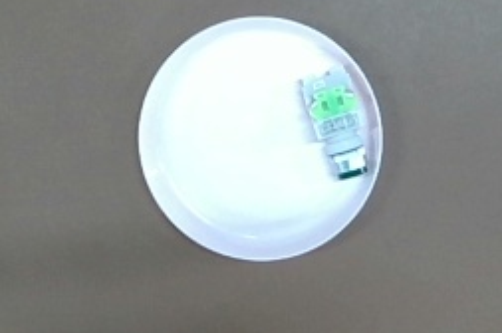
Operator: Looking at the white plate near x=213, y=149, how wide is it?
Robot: It's about 18.5 cm across.
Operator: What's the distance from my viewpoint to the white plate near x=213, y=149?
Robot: 59.6 cm, roughly.
